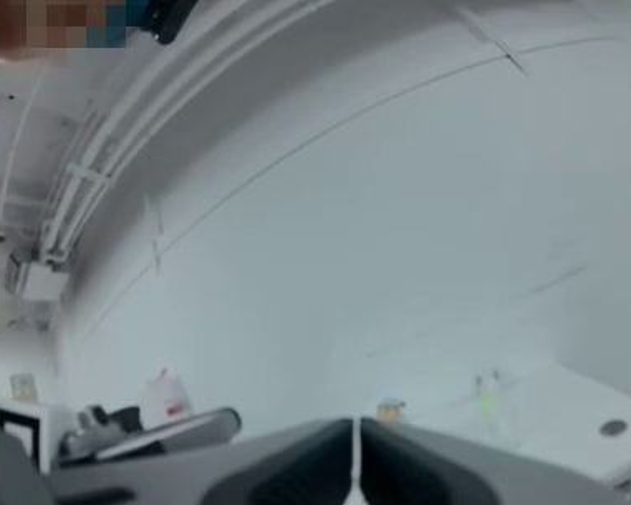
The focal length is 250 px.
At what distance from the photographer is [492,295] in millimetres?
787

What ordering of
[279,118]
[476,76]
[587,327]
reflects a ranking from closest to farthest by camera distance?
[587,327] < [476,76] < [279,118]

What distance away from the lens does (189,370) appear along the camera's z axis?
4.701 ft

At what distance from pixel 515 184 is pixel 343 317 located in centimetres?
91.2

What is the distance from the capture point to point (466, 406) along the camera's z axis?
71.8 cm

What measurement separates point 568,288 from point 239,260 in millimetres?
1531

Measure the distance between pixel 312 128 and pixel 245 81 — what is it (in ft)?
2.845

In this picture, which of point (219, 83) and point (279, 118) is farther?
point (219, 83)

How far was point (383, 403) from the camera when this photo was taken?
0.553 metres

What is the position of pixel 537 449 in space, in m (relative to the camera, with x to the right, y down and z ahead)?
(0.483, 0.423, 0.310)

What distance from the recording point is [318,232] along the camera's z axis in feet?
3.821

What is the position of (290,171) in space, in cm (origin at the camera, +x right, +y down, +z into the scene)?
(-13.2, -42.0, 130.6)

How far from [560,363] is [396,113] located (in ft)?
4.260

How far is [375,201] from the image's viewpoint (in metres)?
1.071

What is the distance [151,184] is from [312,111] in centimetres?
152.4

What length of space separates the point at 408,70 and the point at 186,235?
1.622m

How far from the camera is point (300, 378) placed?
3.540 ft

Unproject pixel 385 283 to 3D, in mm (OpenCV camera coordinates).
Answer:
(282, 125, 984)

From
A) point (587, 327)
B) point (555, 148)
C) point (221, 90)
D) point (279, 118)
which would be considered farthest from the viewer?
point (221, 90)

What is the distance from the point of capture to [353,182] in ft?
3.719

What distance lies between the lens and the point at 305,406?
104.3cm

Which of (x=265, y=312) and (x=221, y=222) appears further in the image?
(x=221, y=222)

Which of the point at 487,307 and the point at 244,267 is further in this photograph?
the point at 244,267
